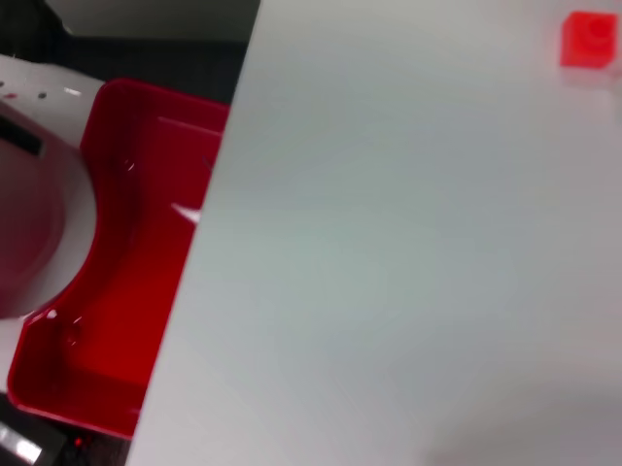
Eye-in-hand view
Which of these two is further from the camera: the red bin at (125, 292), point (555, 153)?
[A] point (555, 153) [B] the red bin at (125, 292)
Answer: [B] the red bin at (125, 292)
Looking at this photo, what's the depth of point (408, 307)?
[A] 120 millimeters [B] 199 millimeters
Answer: [B] 199 millimeters
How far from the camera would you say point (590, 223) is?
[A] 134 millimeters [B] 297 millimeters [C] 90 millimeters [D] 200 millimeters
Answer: [D] 200 millimeters
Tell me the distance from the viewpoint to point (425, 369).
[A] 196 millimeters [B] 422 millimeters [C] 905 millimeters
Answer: [A] 196 millimeters
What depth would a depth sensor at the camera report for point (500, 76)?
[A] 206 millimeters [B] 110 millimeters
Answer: [A] 206 millimeters
